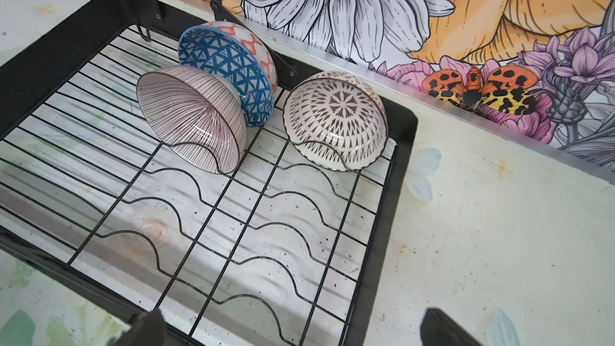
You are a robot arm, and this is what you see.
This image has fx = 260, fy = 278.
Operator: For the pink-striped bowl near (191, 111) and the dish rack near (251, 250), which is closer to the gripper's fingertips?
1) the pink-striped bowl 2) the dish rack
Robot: 2) the dish rack
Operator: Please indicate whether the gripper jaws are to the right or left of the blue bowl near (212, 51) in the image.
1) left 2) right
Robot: 2) right
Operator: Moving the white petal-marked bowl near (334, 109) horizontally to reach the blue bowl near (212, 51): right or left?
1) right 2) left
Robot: 2) left
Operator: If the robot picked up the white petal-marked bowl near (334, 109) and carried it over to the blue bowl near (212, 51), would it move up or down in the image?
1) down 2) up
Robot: 2) up
